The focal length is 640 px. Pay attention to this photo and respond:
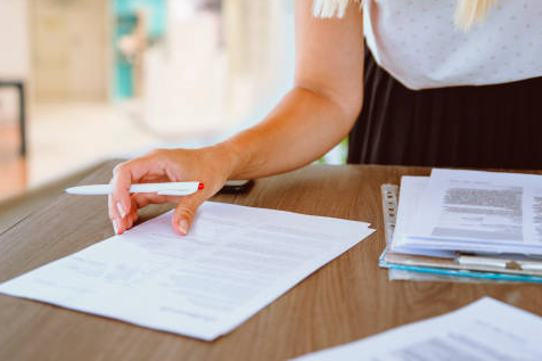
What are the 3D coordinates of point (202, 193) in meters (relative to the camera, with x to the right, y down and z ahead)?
(-0.07, 0.01, 0.67)

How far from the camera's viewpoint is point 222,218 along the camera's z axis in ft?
2.18

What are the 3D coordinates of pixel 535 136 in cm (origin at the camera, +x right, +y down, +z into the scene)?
(41, -7, 100)

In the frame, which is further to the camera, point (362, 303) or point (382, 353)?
point (362, 303)

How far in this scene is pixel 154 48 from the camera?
12562mm

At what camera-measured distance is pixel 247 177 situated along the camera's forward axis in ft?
2.58

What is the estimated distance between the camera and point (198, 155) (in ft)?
2.29

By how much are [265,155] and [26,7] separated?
10.4 m

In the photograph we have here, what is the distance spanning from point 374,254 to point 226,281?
14 cm

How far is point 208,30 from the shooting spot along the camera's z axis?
5680 millimetres

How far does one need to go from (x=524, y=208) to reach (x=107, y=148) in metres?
6.95

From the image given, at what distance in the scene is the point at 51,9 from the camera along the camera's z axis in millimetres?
14046

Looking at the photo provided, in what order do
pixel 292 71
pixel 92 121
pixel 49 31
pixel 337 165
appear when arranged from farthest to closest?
pixel 49 31
pixel 92 121
pixel 292 71
pixel 337 165

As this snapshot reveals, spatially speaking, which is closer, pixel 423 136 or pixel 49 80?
pixel 423 136

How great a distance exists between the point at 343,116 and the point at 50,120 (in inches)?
391

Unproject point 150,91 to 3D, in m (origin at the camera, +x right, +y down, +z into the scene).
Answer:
(-1.05, -0.78, 5.60)

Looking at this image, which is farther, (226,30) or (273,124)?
(226,30)

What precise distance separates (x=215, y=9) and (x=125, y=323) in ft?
40.2

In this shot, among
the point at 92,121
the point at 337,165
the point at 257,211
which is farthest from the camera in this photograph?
the point at 92,121

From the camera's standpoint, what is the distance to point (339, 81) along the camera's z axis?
0.88m

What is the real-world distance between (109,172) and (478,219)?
1.68 ft

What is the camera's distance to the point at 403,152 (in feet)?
3.55

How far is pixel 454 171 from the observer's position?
761mm
